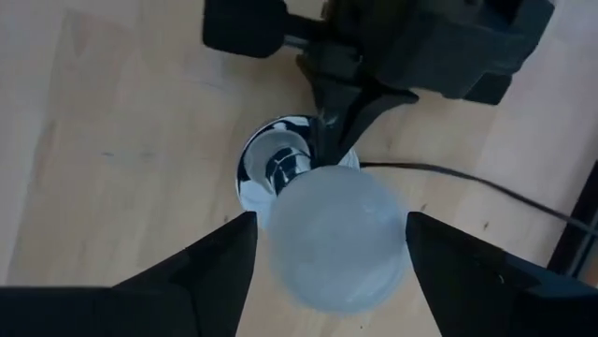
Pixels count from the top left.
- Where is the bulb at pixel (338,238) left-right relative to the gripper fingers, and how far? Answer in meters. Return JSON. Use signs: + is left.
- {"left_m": -0.003}
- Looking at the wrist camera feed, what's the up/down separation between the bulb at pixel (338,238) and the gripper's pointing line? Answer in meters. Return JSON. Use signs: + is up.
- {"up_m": -0.005}
